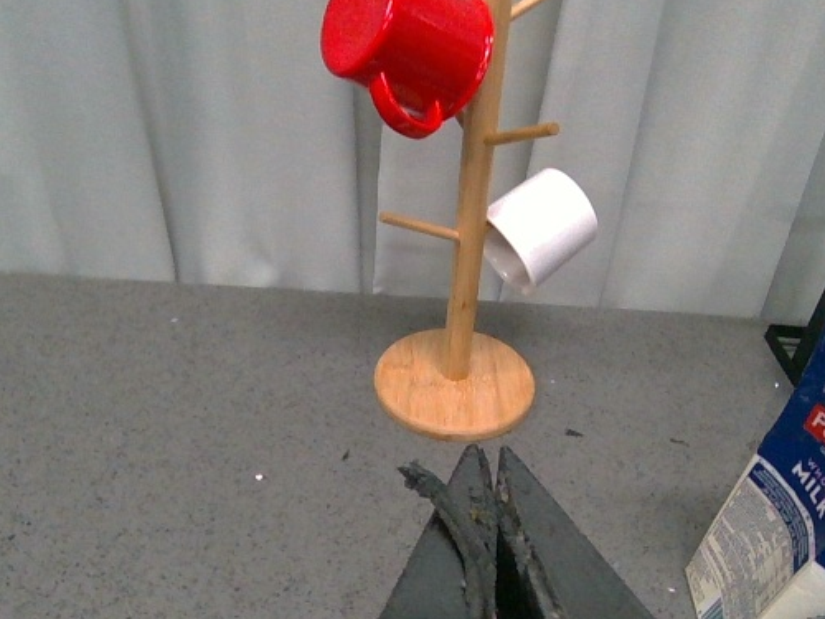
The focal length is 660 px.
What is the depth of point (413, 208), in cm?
58.8
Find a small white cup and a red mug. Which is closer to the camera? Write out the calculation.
Small white cup: at (545, 218), depth ~ 45.6 cm
Red mug: at (403, 33), depth ~ 33.1 cm
Depths: 33.1 < 45.6
Closer to the camera: red mug
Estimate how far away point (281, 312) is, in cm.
62.3
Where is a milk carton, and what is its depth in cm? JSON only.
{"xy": [820, 560], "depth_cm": 28.5}
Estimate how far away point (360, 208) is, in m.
0.616
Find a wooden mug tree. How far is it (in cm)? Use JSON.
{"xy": [454, 383], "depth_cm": 53.2}
